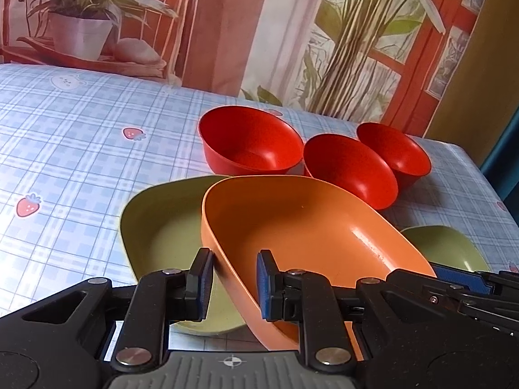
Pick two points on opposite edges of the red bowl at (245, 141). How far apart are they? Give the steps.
Actual size ~ 10.5 cm
Edges: (202, 140), (302, 140)
Apparent size = 302 - 202 = 100 px
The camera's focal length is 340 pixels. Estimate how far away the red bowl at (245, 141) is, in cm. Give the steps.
Distance from the camera = focal length * actual size / apparent size = 340 * 10.5 / 100 = 35.7 cm
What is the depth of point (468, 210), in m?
0.419
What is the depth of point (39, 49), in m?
0.562
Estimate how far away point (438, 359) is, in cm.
5.1
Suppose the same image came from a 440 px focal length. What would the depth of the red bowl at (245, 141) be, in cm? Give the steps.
Distance from the camera = focal length * actual size / apparent size = 440 * 10.5 / 100 = 46.2 cm
